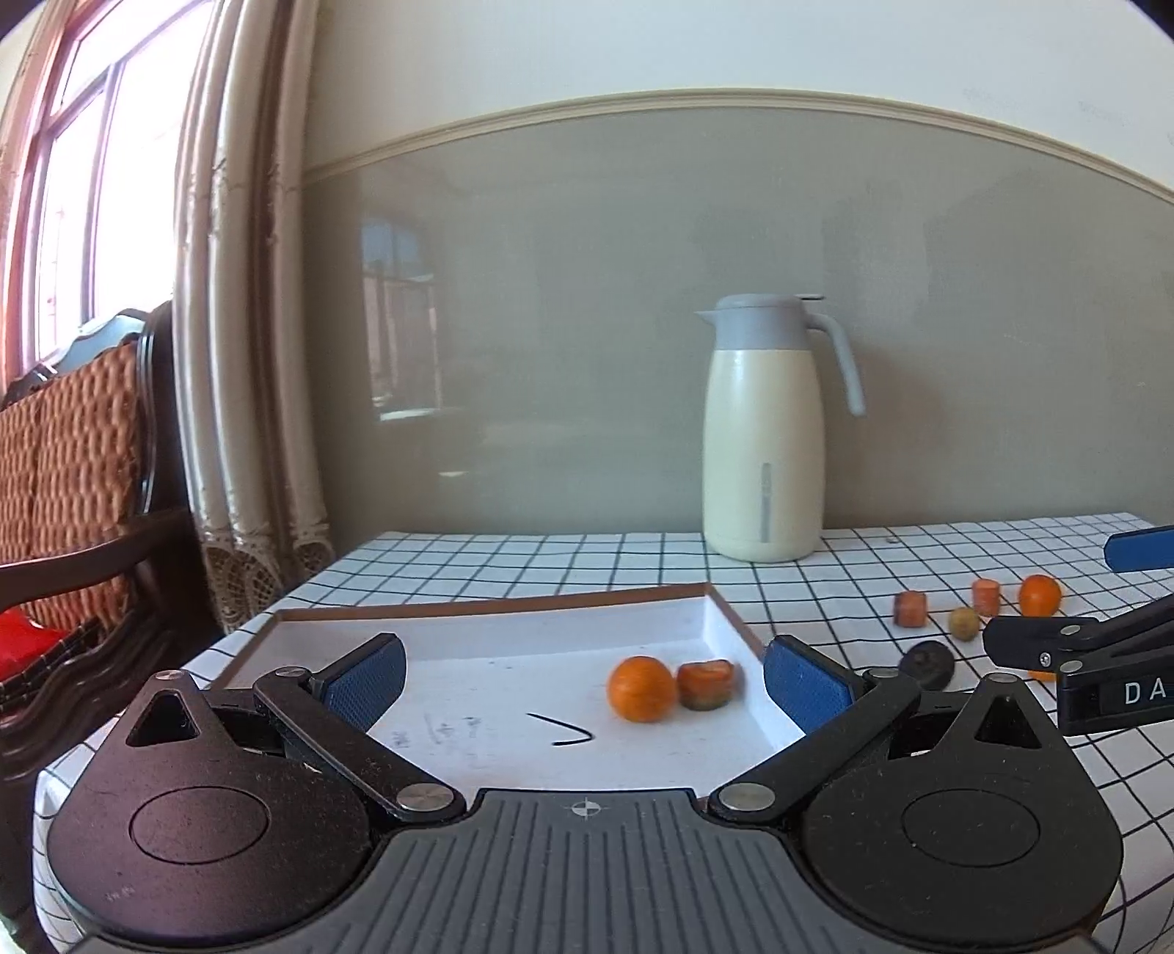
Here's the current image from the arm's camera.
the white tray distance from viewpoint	38.2 centimeters
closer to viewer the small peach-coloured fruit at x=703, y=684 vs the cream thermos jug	the small peach-coloured fruit
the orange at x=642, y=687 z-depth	29.8 centimeters
